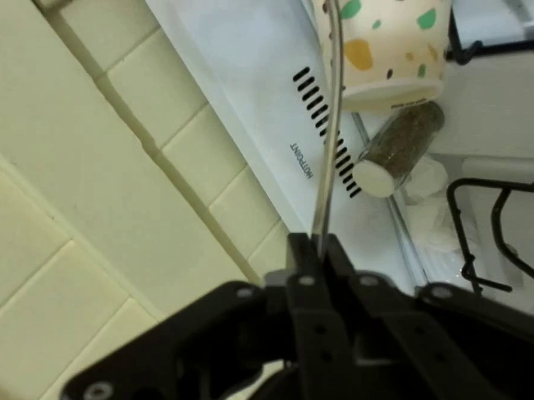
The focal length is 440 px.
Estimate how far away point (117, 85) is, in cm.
37.9
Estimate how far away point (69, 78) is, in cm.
34.5
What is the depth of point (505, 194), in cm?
37.8
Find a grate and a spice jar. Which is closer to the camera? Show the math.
Grate: at (308, 90), depth ≈ 40.6 cm
Spice jar: at (399, 145), depth ≈ 35.8 cm
Comparison: 35.8 < 40.6
Closer: spice jar
